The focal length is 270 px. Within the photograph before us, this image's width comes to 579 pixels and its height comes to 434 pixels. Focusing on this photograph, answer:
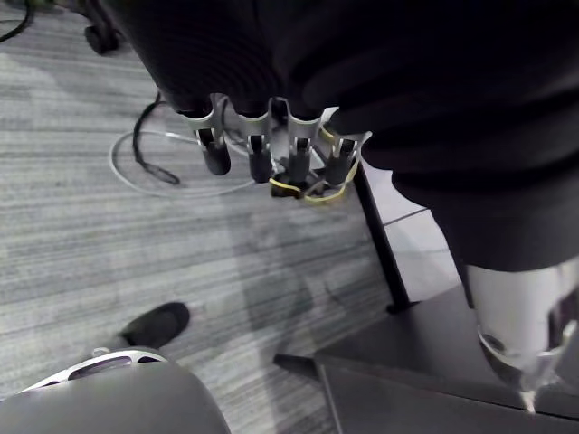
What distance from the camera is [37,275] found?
1.655ft

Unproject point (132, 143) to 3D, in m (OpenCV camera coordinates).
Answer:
(-0.393, -0.197, 0.655)

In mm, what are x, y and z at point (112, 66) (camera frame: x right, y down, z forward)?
(-462, -399, 685)

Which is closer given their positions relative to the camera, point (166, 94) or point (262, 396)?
point (166, 94)

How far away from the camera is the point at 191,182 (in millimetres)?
695

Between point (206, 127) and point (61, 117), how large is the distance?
692 millimetres

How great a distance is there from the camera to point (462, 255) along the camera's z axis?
75mm

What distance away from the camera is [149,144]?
2.209 ft

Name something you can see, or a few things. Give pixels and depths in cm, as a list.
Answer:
- grey floor (109, 254): 56.8 cm

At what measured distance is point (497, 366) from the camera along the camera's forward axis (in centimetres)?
7.7

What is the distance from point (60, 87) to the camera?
612mm

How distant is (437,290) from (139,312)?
728 millimetres

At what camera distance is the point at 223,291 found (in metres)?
0.652

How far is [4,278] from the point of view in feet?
1.575

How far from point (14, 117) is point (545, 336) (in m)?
0.843

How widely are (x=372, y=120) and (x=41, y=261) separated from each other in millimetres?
677

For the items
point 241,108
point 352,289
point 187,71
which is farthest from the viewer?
point 352,289

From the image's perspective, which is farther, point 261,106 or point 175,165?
point 175,165
